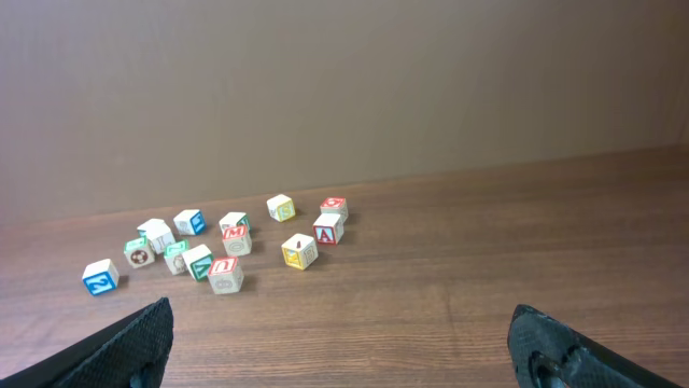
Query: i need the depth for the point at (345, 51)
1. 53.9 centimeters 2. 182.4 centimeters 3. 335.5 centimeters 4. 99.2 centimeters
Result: 1
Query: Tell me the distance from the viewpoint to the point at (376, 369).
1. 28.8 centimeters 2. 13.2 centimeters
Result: 1
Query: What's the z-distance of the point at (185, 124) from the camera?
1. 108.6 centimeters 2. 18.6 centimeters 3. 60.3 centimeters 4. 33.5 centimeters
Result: 3
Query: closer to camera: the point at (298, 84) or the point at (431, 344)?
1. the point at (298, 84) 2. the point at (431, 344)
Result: 2
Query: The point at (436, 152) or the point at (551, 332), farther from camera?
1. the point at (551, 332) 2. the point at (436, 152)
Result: 2
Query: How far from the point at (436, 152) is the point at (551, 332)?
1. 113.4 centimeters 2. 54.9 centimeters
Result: 2
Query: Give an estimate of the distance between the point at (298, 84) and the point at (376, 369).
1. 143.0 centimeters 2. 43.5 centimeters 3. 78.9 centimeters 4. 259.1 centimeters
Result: 2
